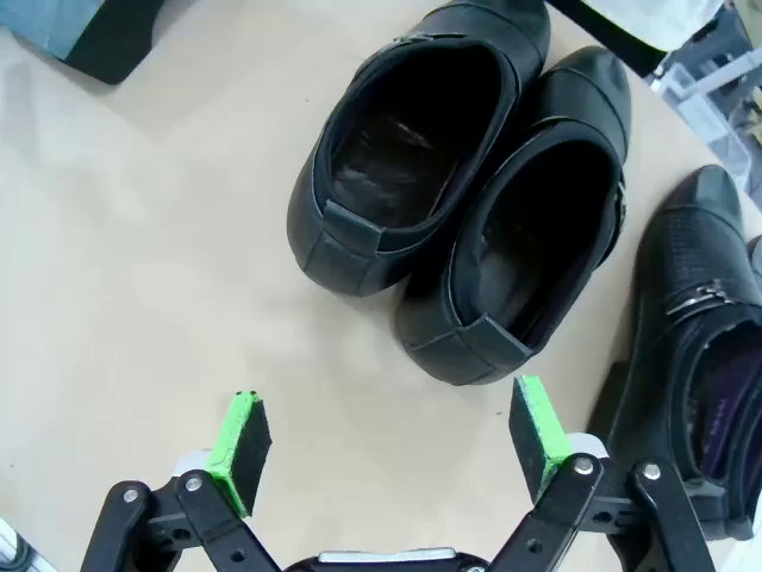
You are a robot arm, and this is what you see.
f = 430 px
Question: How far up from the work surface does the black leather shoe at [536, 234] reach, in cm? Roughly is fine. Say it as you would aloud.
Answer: Ten centimetres

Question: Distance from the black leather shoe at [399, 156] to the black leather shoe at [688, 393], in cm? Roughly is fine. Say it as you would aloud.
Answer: Twenty-one centimetres

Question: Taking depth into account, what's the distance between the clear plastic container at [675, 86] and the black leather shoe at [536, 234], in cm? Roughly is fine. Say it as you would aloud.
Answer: One hundred seventy-one centimetres

